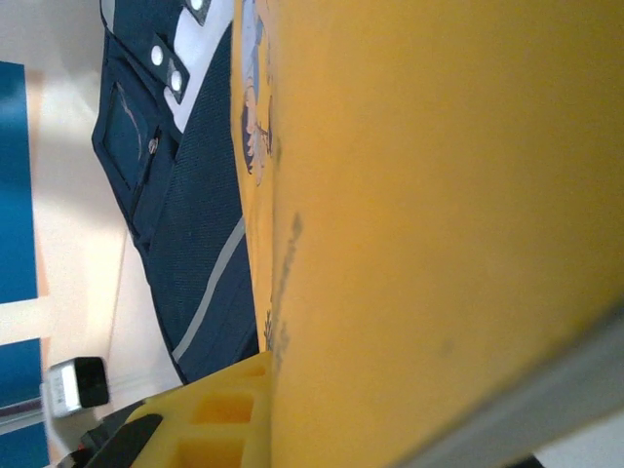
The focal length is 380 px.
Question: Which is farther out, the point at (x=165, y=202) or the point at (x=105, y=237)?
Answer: Looks like the point at (x=105, y=237).

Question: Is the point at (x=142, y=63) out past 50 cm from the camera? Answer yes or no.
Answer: no

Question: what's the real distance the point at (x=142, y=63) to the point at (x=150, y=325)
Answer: roughly 38.9 cm

